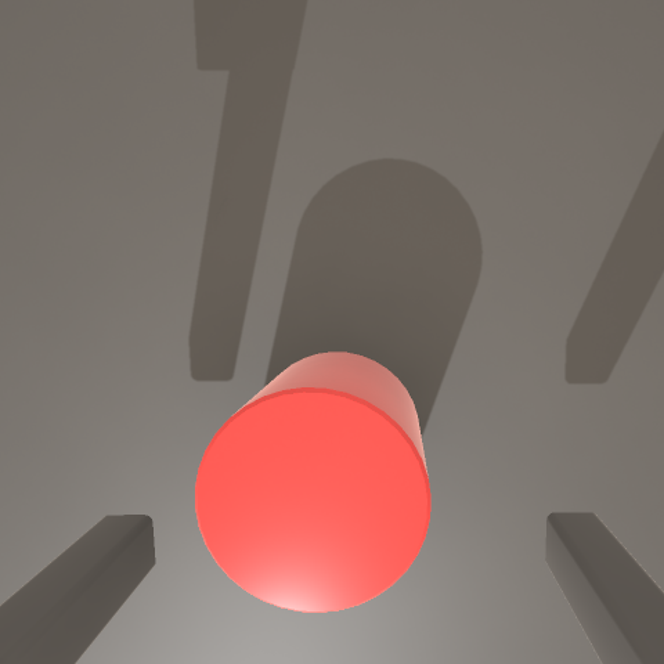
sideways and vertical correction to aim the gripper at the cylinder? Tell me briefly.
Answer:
6 mm left and 20 mm up in the gripper's frame.
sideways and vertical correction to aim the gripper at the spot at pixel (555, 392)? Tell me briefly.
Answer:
63 mm right and 29 mm up in the gripper's frame.
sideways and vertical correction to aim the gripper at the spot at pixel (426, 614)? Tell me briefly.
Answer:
23 mm right and 48 mm down in the gripper's frame.
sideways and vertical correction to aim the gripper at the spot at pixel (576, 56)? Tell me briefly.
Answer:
65 mm right and 130 mm up in the gripper's frame.
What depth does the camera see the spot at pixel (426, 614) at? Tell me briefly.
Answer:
The depth is 162 mm.
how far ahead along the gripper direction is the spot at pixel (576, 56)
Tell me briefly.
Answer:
35 mm forward.
